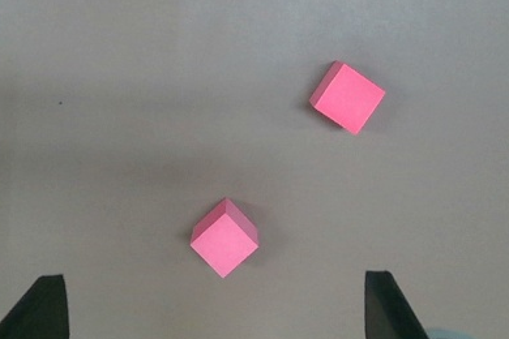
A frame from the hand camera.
**Question:** Q: how far are the fingertips from the pink block at (225, 236)?
[A] 114 cm
[B] 28 cm
[C] 72 cm
[D] 45 cm
**Answer:** D

